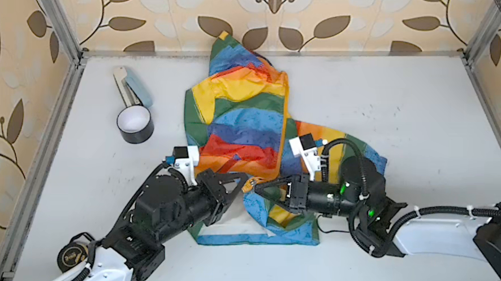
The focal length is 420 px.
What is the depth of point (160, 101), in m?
1.11
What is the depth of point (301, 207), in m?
0.71
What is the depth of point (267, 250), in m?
0.87
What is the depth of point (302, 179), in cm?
72.6
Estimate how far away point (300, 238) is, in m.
0.86
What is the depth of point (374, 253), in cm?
68.2
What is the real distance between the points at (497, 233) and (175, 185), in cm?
42.8
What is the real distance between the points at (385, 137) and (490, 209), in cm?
53.3
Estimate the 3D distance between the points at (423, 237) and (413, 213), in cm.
3.5
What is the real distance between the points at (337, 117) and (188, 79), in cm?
42.5
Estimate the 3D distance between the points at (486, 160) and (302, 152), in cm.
52.7
